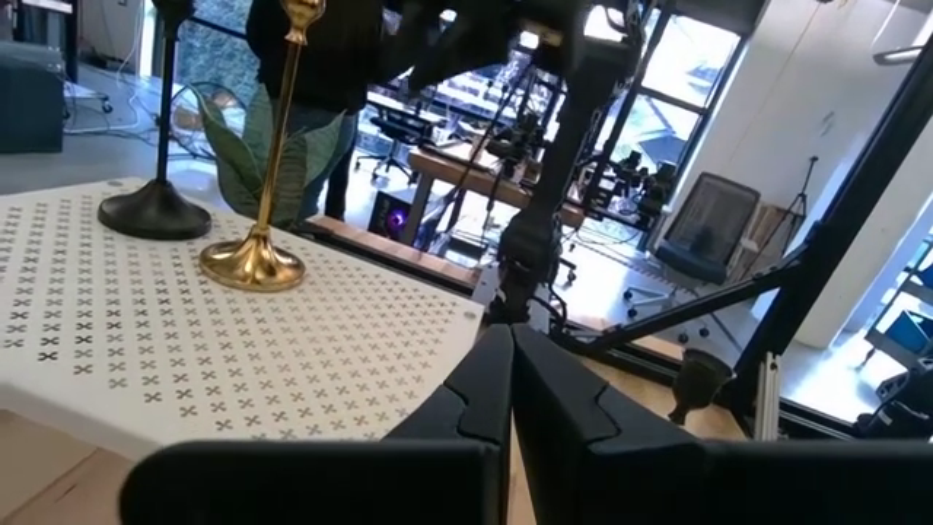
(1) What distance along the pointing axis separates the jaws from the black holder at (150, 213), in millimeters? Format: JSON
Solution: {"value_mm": 218}
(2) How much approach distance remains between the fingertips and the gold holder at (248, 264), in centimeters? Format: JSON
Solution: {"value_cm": 19.7}
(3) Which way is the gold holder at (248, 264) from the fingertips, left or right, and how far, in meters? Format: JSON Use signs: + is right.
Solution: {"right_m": -0.158}
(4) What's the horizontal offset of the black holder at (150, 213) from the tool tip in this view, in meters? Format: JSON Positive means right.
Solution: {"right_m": -0.230}
